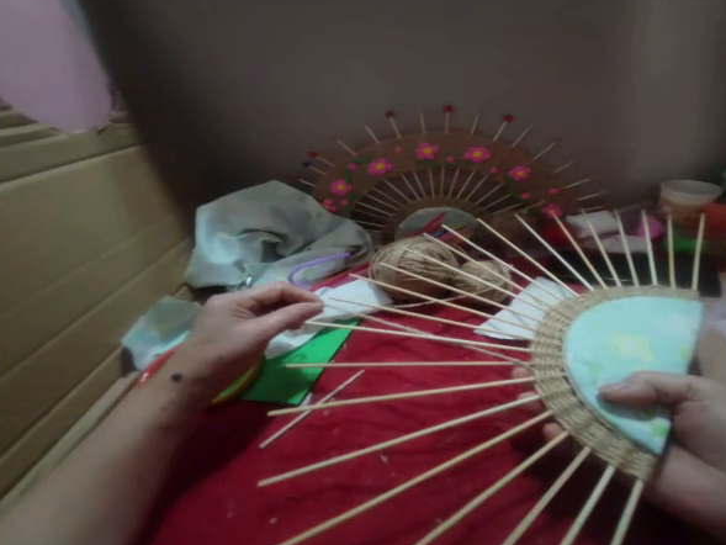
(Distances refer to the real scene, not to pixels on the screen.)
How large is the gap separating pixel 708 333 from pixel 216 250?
504 mm

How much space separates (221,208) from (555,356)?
43.1 centimetres

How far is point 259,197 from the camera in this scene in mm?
526

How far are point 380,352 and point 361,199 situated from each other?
28.5cm

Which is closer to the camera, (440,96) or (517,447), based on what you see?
(517,447)

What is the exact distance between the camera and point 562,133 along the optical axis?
42.9 cm

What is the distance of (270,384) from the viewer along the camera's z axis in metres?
0.37

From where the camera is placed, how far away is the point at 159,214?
48.5cm

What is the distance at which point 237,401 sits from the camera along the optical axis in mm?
366

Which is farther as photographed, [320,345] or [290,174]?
[290,174]

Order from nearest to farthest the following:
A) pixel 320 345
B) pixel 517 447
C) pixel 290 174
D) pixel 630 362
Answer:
pixel 630 362
pixel 517 447
pixel 320 345
pixel 290 174

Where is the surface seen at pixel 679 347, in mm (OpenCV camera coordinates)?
(196, 63, 226)

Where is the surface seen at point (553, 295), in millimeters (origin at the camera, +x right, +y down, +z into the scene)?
(199, 33, 394)

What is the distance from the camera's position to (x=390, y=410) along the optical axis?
322 mm

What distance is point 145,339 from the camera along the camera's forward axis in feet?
1.39

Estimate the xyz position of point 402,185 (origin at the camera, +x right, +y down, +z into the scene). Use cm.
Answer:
(5.3, -15.6, 51.0)

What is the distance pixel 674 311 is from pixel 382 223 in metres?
0.38

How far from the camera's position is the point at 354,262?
0.50 meters

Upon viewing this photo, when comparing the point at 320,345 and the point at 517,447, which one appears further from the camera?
the point at 320,345

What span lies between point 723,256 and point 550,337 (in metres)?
0.28

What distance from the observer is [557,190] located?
0.47 meters

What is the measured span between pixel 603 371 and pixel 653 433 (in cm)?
4.3

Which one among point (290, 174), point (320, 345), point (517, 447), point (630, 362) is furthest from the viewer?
point (290, 174)
